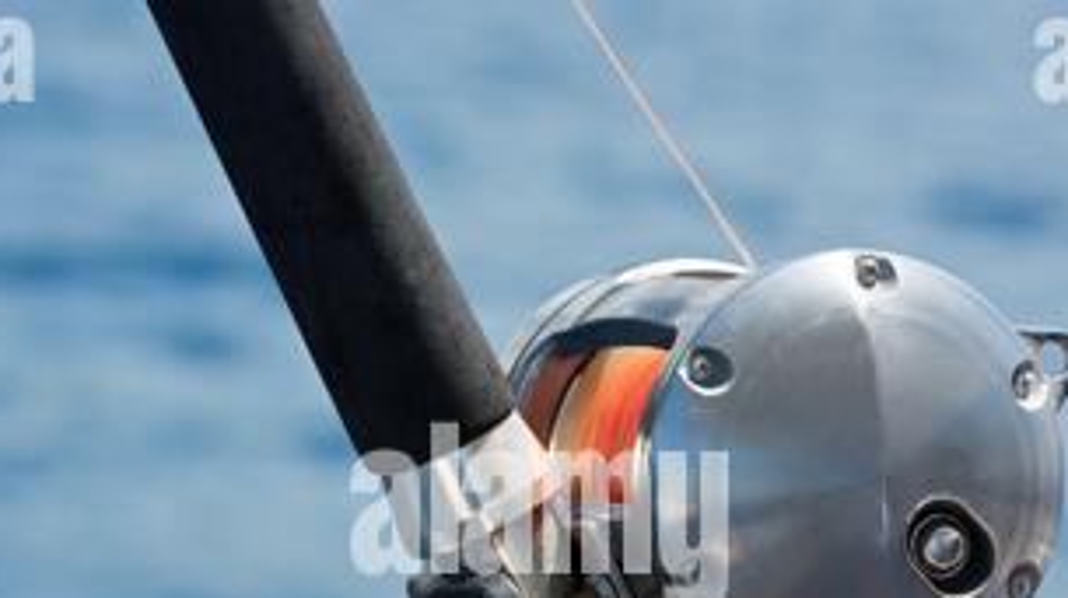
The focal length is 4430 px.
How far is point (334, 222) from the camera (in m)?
0.855
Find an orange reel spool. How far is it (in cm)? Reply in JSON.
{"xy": [600, 421], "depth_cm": 90.2}
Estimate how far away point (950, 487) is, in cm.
84.6
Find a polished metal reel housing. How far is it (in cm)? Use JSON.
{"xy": [810, 463], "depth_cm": 83.5}
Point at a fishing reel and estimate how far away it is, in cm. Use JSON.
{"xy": [684, 575], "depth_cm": 84.1}
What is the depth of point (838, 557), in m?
0.837
